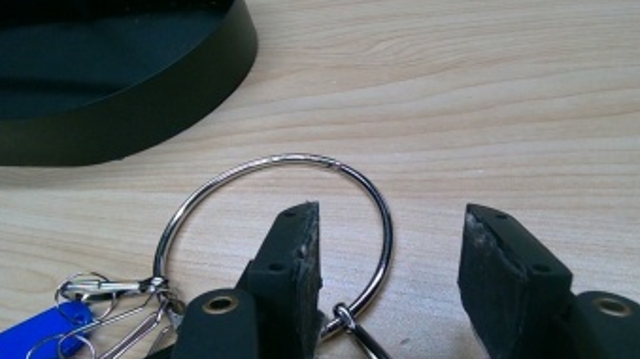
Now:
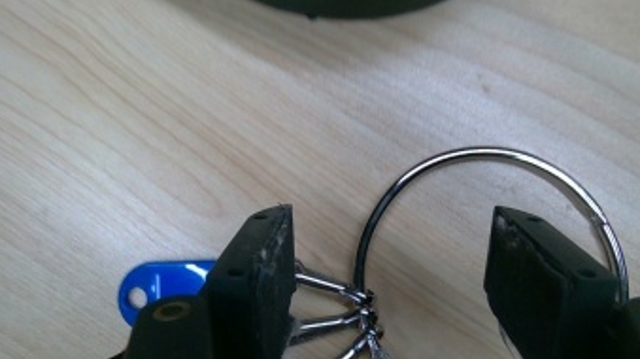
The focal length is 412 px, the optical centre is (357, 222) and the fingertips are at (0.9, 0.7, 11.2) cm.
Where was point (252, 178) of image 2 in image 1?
[79, 254]
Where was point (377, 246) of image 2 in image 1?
[176, 255]
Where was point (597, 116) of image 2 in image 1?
[317, 123]
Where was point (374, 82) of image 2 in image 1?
[164, 170]
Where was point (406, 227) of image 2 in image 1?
[198, 234]
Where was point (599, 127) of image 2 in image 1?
[321, 127]
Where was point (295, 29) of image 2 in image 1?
[110, 167]
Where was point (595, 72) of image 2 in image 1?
[309, 107]
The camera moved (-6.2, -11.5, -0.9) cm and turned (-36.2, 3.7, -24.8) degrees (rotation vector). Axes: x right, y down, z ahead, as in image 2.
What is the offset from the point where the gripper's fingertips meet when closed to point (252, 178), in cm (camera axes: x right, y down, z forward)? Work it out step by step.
Match in image 1: (79, 254)
Lens distortion: small
Without the rotation = (79, 254) rotated by (36.2, -3.7, 24.8) degrees = (31, -222)
Parallax in y = -222 - 178 = -400 px
Pixels from centre = -222 - 222 = -444 px
Depth = (focal length · move down - pixels from centre · move ahead) / parallax = (412 · (-11.5) - (-444) · (-0.9)) / (-400) = (-4738 - 399.6) / (-400) = -5137.6 / (-400) = 12.8 cm
Right of the camera = (x - centre x) · depth / focal length = (252 - 357) · 12.8 / 412 = -3.3 cm
Down from the camera = (y - centre y) · depth / focal length = (178 - 222) · 12.8 / 412 = -1.4 cm
From the fingertips = (right, down, depth) - fingertips = (-3.3, -1.4, 12.8) - (0.9, 0.7, 11.2) = (-4.2, -2.1, 1.6) cm
Between the fingers? no
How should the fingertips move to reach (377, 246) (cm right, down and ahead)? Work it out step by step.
Match in image 1: (176, 255)
Lens distortion: small
Without the rotation = (176, 255) rotated by (36.2, -3.7, 24.8) degrees = (164, -147)
Parallax in y = -147 - 246 = -393 px
Pixels from centre = -147 - 222 = -369 px
Depth = (focal length · move down - pixels from centre · move ahead) / parallax = (412 · (-11.5) - (-369) · (-0.9)) / (-393) = (-4738 - 332.1) / (-393) = -5070.1 / (-393) = 12.9 cm
Right of the camera = (x - centre x) · depth / focal length = (377 - 357) · 12.9 / 412 = 0.6 cm
Down from the camera = (y - centre y) · depth / focal length = (246 - 222) · 12.9 / 412 = 0.8 cm
From the fingertips = (right, down, depth) - fingertips = (0.6, 0.8, 12.9) - (0.9, 0.7, 11.2) = (-0.3, 0.1, 1.7) cm
Between the fingers? no
